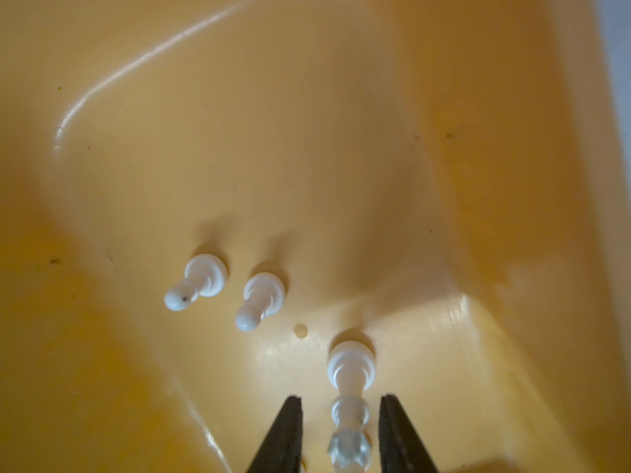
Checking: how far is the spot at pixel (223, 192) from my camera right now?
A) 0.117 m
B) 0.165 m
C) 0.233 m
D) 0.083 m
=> A
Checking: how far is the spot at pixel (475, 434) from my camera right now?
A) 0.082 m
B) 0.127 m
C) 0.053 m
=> B
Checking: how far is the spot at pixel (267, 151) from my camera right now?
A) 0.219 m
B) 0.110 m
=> B
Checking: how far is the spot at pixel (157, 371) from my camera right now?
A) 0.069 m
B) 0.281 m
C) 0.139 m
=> C
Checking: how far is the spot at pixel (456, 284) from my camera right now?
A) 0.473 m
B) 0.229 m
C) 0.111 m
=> C
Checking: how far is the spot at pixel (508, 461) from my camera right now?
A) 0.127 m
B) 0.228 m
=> A
